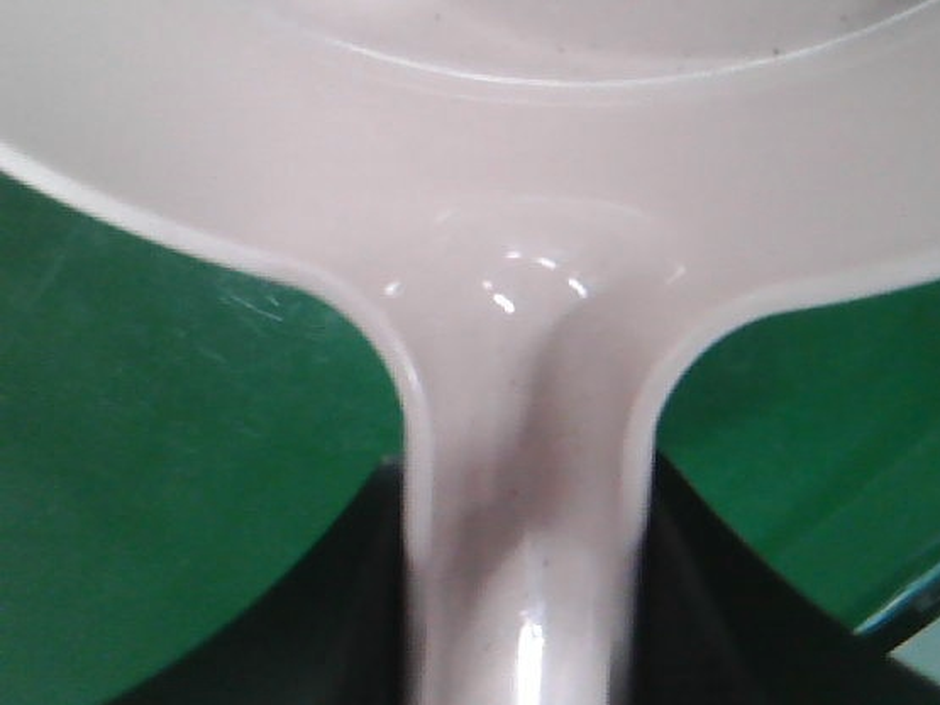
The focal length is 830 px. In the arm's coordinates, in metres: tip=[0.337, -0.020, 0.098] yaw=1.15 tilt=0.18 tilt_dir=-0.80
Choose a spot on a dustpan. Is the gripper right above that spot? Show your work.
Dustpan: at (542, 153)
Spot straight below the gripper: (517, 510)
Error right in the image ≈ 0.000 m
Error up in the image ≈ 0.036 m
Image right, in the arm's axes = (cos(yaw), sin(yaw)) = (cos(1.15), sin(1.15)) = (0.408, 0.913)
Image up, in the arm's axes = (-sin(yaw), cos(yaw)) = (-0.913, 0.408)
Move = error right · image right + error up · image up = 0.000 · (0.408, 0.913) + 0.036 · (-0.913, 0.408) = (-0.033, 0.015) m
Goal = tip + move = (0.337, -0.020) + (-0.033, 0.015) = (0.304, -0.005) m
Distance to move = √((-0.033)² + 0.015²) = 0.036 m
Lined up (within 0.02 m)? 0.036 ≥ 0.02, so no
